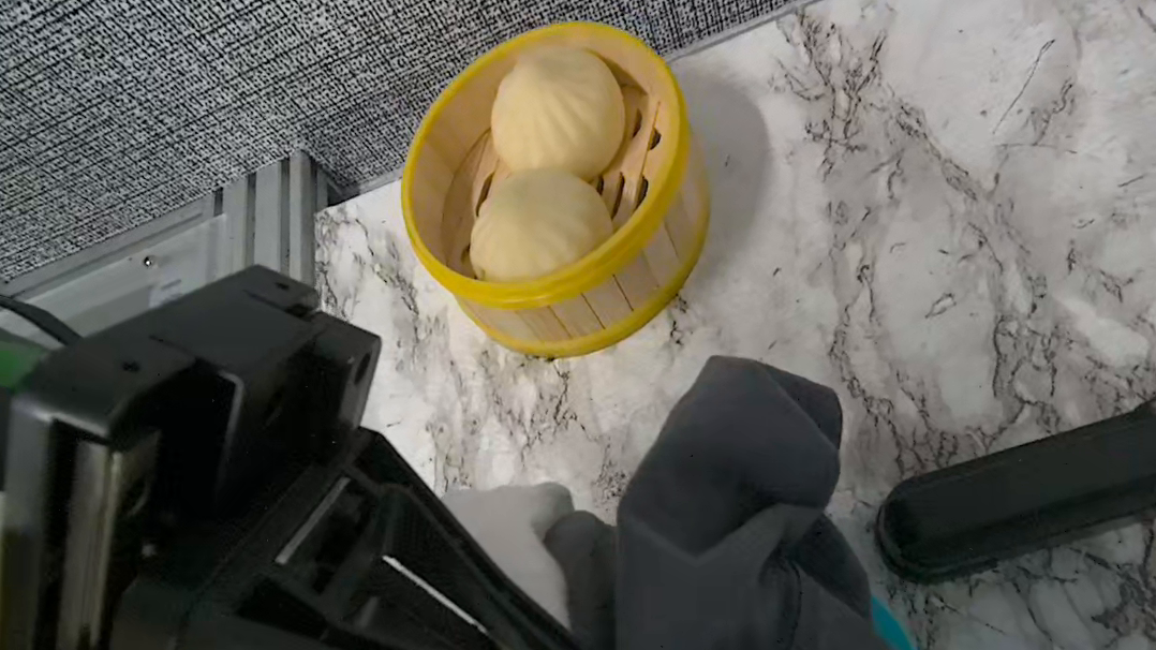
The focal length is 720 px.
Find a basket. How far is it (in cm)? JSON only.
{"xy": [588, 304], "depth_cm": 36.4}
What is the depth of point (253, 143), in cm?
52.5
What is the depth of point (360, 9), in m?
0.46
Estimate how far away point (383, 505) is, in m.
0.15
